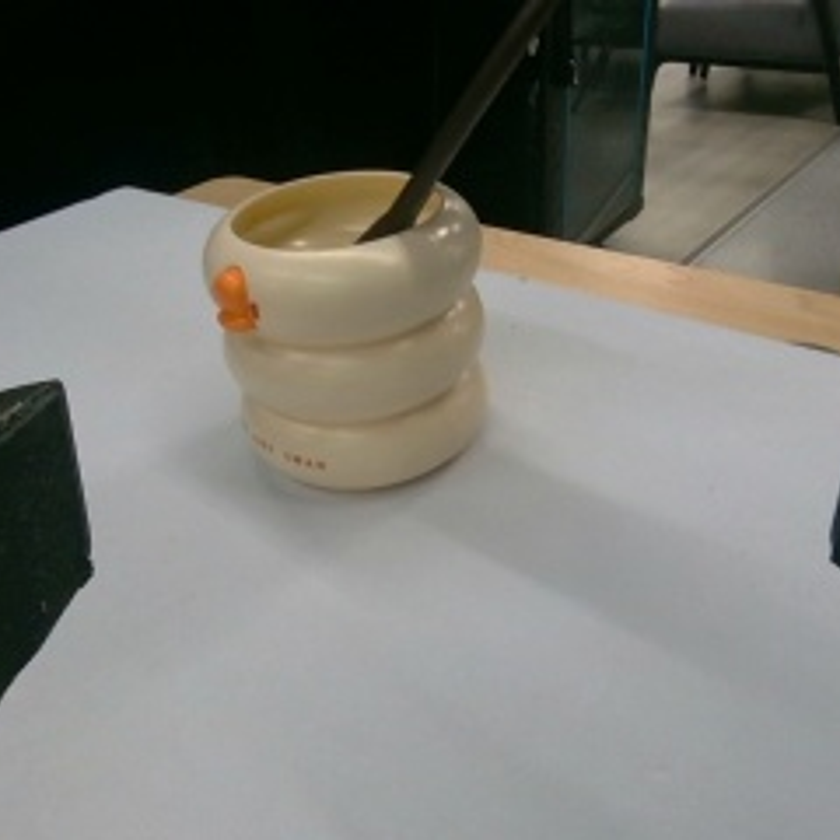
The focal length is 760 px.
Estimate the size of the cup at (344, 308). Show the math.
True size ≈ 12.8 cm
Endpoints: (341, 173), (348, 488)
Apparent size = sqrt((348 - 341)^2 + (488 - 173)^2) = 315 px
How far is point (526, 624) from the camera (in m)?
0.240
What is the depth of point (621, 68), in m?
1.810
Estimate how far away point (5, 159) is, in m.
1.201
